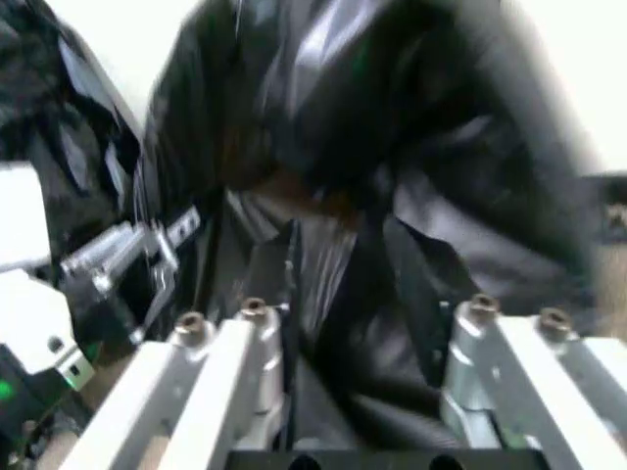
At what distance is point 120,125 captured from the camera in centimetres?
69.7

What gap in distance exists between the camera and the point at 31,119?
56.0cm

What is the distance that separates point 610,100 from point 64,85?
0.876m

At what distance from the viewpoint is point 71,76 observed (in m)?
0.597

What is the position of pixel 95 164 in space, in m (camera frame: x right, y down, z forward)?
(-0.410, -0.103, 0.604)

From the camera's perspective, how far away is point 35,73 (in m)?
0.568

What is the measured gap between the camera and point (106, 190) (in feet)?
1.997

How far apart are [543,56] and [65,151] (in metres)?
0.765

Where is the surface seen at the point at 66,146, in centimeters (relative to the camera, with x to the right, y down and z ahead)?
(-44.9, -12.5, 58.1)

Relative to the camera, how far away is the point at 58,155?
1.873ft

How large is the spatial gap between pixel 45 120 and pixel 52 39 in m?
0.114

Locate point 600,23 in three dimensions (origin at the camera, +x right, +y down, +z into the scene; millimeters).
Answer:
(332, -182, 358)

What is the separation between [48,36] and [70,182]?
204 millimetres

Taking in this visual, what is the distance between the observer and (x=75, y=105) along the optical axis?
0.608 meters

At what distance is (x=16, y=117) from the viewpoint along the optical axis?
549mm

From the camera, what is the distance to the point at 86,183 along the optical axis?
0.588 m
